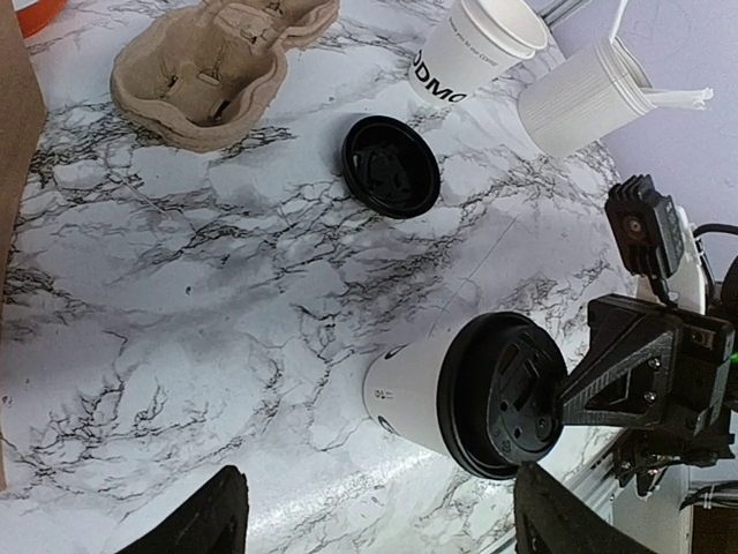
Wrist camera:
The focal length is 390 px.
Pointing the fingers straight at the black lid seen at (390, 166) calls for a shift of 0.4 inches right and 1.8 inches up.
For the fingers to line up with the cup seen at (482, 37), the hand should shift 3.4 inches right.
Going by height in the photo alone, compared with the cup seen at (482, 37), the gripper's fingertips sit lower.
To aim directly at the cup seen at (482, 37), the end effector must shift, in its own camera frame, up.
